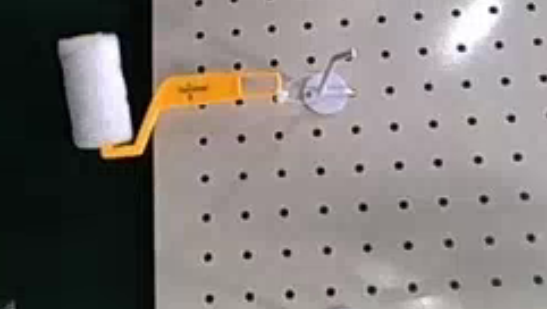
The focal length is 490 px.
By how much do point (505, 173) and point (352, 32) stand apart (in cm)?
15.4

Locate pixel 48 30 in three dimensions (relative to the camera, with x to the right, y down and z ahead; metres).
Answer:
(-0.195, -0.108, 0.412)

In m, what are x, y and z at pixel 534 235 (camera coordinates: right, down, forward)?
(0.185, 0.057, 0.358)

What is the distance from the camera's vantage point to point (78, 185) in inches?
15.36

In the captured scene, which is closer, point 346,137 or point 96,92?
point 96,92

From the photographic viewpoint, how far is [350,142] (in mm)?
372

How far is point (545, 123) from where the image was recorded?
14.51 inches

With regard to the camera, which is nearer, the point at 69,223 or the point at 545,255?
the point at 545,255

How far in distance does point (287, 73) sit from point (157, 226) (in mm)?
153

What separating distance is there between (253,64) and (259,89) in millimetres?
21

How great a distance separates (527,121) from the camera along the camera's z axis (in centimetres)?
36.9

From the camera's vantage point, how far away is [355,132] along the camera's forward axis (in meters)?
0.378

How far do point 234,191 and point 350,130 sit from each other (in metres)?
0.099

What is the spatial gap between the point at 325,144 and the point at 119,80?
16.0 centimetres

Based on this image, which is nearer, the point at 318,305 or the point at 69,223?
the point at 318,305

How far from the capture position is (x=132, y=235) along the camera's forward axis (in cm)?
38.3

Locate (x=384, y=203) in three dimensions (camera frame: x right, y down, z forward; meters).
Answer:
(0.081, 0.035, 0.365)

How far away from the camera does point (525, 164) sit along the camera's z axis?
0.365 m

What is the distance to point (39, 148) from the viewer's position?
396 millimetres

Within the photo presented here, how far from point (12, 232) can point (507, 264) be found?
1.227 ft

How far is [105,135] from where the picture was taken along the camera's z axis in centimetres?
34.9
